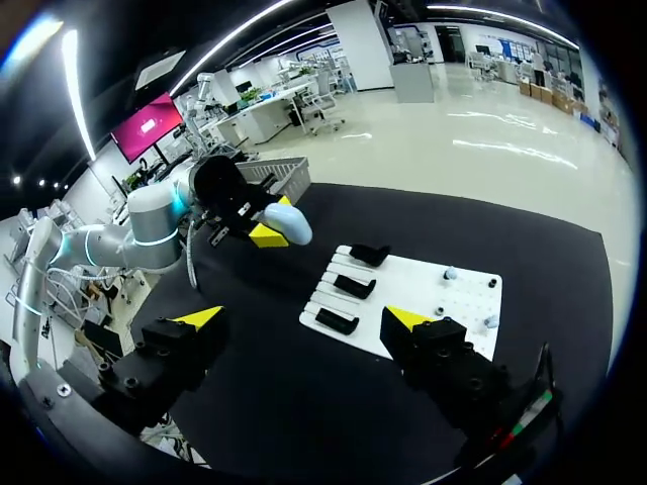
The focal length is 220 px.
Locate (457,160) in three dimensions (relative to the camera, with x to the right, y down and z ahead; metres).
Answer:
(1.415, -0.738, 1.631)

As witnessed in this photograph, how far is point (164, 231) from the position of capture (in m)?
0.334

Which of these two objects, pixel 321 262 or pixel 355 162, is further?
pixel 355 162

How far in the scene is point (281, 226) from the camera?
216mm

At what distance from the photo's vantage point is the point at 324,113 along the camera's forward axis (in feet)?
12.253

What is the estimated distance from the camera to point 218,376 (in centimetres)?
28.6

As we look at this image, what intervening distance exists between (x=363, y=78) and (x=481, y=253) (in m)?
5.627

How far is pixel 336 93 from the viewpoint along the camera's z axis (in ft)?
16.374

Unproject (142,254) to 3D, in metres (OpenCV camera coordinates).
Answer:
(-0.330, 0.035, 0.320)

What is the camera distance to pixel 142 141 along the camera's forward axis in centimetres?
115.1

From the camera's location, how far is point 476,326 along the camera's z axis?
0.681ft

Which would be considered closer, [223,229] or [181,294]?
[223,229]

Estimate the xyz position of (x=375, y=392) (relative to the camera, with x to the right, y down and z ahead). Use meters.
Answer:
(0.082, 0.201, 0.211)

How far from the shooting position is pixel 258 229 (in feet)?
0.767

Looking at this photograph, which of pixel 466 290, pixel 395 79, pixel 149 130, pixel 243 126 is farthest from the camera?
pixel 243 126

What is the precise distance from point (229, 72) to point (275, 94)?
3.197 metres

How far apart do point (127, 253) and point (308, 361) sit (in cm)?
39.0

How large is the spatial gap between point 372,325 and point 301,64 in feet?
17.714

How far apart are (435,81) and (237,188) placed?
5.932m

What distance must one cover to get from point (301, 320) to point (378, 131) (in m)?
2.791

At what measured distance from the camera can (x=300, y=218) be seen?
0.211 metres

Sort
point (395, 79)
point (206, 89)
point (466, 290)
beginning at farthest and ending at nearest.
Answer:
point (395, 79)
point (206, 89)
point (466, 290)

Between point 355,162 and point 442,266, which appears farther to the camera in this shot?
point 355,162
